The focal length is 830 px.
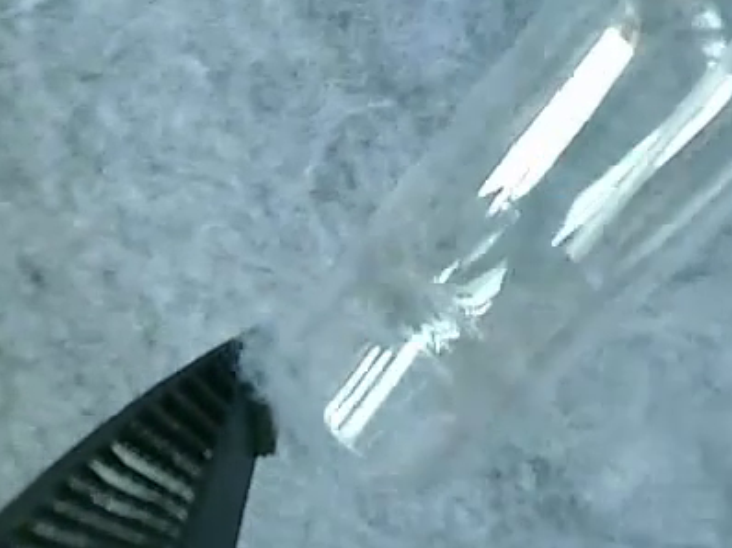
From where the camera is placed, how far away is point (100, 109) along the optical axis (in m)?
0.18

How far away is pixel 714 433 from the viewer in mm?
172

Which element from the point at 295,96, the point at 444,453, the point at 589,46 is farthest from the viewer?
the point at 444,453

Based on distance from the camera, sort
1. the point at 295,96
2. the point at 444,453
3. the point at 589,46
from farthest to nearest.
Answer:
the point at 444,453, the point at 295,96, the point at 589,46

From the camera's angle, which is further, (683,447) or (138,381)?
(138,381)

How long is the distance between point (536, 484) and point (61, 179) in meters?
0.13

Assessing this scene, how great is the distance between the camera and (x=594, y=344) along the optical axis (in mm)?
170

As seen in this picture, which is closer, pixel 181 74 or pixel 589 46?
pixel 589 46

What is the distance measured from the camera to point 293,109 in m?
0.17

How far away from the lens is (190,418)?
111mm

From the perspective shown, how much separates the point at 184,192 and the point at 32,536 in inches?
4.01

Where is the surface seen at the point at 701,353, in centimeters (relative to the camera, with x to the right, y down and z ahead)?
(6.4, 1.5, 16.6)

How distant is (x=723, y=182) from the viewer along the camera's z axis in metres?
0.15

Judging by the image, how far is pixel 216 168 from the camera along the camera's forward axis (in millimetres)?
175

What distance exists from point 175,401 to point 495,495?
0.334ft

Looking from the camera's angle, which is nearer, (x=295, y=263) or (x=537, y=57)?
(x=537, y=57)

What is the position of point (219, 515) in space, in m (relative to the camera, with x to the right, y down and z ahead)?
(-0.018, 0.030, 0.106)

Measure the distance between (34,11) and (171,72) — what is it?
3.3 centimetres

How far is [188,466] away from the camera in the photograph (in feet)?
0.34

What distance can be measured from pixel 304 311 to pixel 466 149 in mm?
54

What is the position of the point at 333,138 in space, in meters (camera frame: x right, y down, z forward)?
(-0.006, -0.027, 0.166)

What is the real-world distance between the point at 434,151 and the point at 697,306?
0.06 m

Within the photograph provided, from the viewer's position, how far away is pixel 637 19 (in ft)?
0.45
